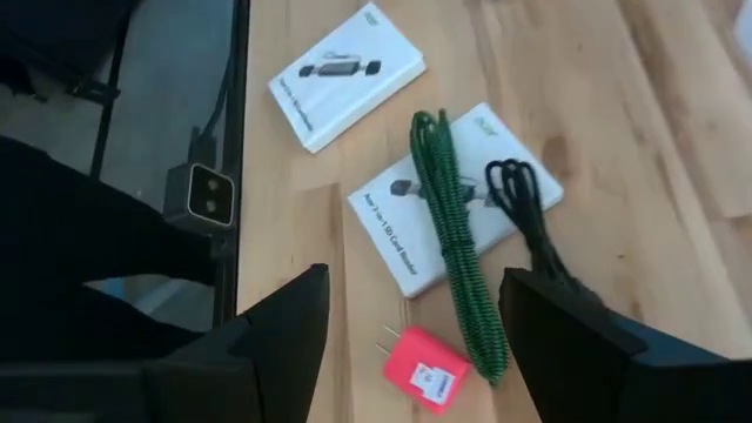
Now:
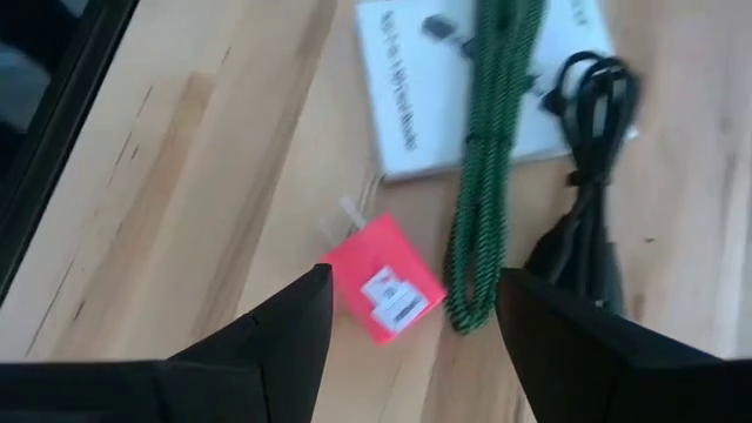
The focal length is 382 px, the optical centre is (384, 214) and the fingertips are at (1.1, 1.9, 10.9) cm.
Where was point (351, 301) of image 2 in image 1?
[409, 391]
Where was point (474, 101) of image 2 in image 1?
[436, 227]
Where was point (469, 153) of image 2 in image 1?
[447, 261]
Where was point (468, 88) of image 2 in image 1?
[431, 218]
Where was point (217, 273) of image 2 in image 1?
[335, 400]
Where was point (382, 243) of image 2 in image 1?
[412, 347]
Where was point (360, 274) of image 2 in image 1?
[406, 372]
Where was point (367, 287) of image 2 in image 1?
[414, 379]
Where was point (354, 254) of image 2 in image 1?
[398, 361]
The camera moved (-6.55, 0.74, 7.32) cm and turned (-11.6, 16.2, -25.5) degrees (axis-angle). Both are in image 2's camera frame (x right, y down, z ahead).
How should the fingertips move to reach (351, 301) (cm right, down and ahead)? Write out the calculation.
Same point in image 1: (409, 391)
Lens distortion: small
Corrected for the turn = (409, 391) rotated by (11.6, -16.2, 25.5) degrees = (244, 282)
Disparity in x = 244 - 351 = -107 px
Pixels from centre = 244 - 384 = -140 px
Depth = (focal length * move right - pixels from centre * move ahead) / disparity = (382 * (-6.55) - (-140) * 7.32) / (-107) = (-2502.1 - (-1024.8)) / (-107) = -1477.3 / (-107) = 13.8 cm
Right of the camera = (x - centre x) * depth / focal length = (351 - 384) * 13.8 / 382 = -1.2 cm
Down from the camera = (y - centre y) * depth / focal length = (301 - 214) * 13.8 / 382 = 3.1 cm
From the fingertips = (right, down, depth) - fingertips = (-1.2, 3.1, 13.8) - (1.1, 1.9, 10.9) = (-2.3, 1.2, 2.9) cm
Between the fingers? no
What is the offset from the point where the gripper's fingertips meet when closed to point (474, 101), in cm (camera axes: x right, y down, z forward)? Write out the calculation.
Same point in image 1: (436, 227)
Lens distortion: small
Corrected for the turn = (436, 227) rotated by (11.6, -16.2, 25.5) degrees = (337, 148)
Disparity in x = 337 - 474 = -137 px
Pixels from centre = 337 - 384 = -47 px
Depth = (focal length * move right - pixels from centre * move ahead) / disparity = (382 * (-6.55) - (-47) * 7.32) / (-137) = (-2502.1 - (-344.04)) / (-137) = -2158.06 / (-137) = 15.8 cm
Right of the camera = (x - centre x) * depth / focal length = (474 - 384) * 15.8 / 382 = 3.7 cm
Down from the camera = (y - centre y) * depth / focal length = (101 - 214) * 15.8 / 382 = -4.7 cm
From the fingertips = (right, down, depth) - fingertips = (3.7, -4.7, 15.8) - (1.1, 1.9, 10.9) = (2.6, -6.6, 4.9) cm
Between the fingers? no
